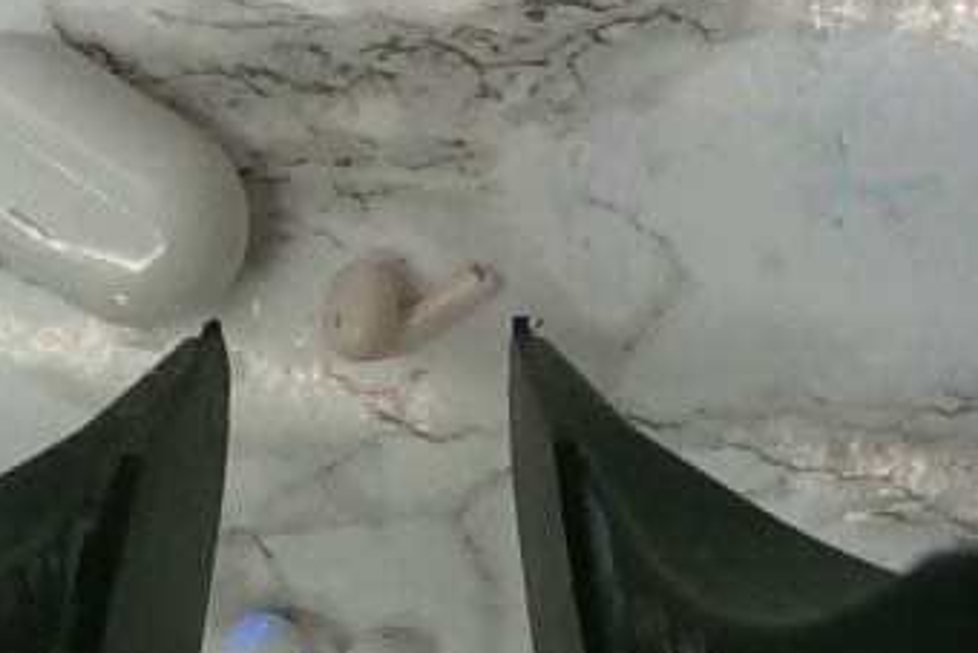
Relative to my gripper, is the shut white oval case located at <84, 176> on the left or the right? Easy: left.
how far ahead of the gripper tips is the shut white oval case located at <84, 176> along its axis Looks like 5.3 cm.
